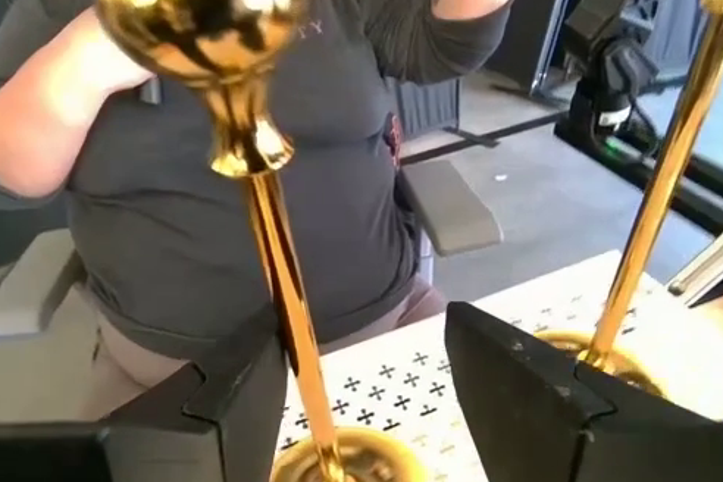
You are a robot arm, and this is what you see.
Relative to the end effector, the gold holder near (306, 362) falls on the left.
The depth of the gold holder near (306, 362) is 9.9cm.
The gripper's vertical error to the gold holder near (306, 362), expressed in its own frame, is 0.3cm down.
